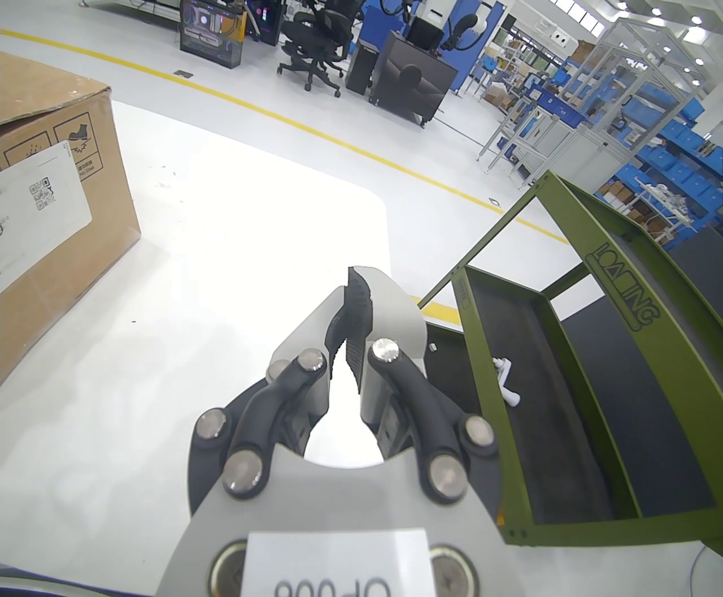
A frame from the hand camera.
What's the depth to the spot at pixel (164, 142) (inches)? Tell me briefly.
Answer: The depth of the spot at pixel (164, 142) is 17.0 inches.
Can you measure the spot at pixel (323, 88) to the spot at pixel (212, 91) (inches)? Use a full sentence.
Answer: The spot at pixel (323, 88) and the spot at pixel (212, 91) sit about 48.8 inches from each other.
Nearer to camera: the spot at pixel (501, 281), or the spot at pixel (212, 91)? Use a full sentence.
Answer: Weighing the spot at pixel (501, 281) against the spot at pixel (212, 91) for camera distance, the nearer is the spot at pixel (501, 281).
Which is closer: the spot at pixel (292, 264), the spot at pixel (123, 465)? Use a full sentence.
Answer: Measured from the camera, the closer of the spot at pixel (292, 264) and the spot at pixel (123, 465) is the spot at pixel (123, 465).
